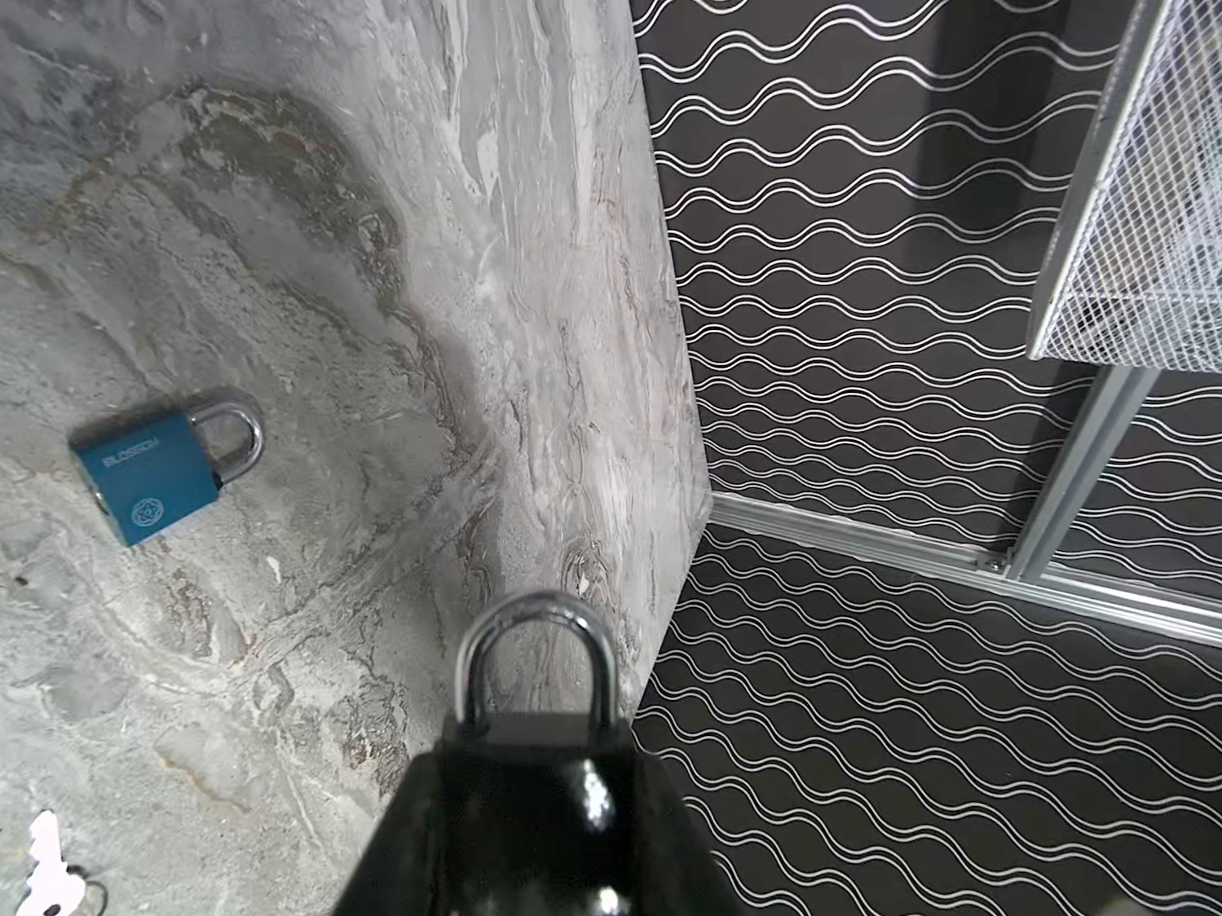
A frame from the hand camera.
**Question:** width of the blue padlock?
[A] 23 millimeters [B] 54 millimeters [C] 36 millimeters
**Answer:** [C]

**Question:** Estimate how far from the lens the blue padlock is.
[A] 195 millimeters [B] 347 millimeters
**Answer:** [A]

